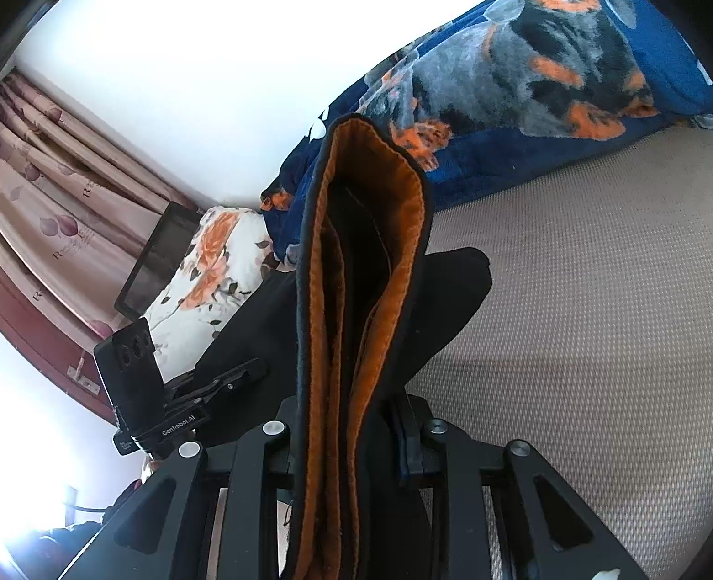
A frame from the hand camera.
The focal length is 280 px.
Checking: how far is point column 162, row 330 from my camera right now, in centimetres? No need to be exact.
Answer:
About 55 centimetres.
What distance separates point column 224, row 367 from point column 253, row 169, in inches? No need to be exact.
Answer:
~23 inches
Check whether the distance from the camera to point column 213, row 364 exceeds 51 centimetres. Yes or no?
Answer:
No
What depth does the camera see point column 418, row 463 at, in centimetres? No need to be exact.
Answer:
Approximately 7 centimetres.
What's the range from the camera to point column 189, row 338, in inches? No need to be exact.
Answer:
22 inches or so.
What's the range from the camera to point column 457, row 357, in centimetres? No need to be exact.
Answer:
Maybe 18 centimetres.
